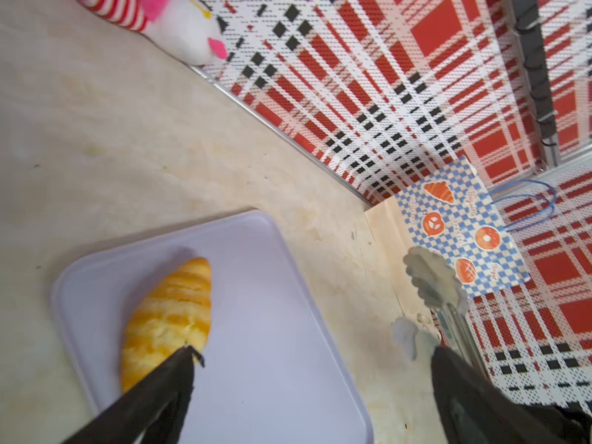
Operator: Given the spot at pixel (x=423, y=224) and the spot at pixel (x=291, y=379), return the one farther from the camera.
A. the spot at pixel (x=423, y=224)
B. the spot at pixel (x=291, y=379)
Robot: A
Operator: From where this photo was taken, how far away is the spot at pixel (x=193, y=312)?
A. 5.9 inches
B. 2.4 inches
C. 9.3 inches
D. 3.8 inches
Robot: C
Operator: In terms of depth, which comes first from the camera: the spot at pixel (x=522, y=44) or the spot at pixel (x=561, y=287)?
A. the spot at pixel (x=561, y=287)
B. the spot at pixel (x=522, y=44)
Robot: B
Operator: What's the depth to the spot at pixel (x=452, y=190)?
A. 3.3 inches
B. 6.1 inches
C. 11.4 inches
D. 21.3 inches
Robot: D
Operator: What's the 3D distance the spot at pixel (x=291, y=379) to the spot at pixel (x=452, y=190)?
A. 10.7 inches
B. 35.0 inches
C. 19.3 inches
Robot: C
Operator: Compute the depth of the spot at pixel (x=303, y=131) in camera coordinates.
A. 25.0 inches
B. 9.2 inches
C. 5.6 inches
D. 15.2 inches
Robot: A
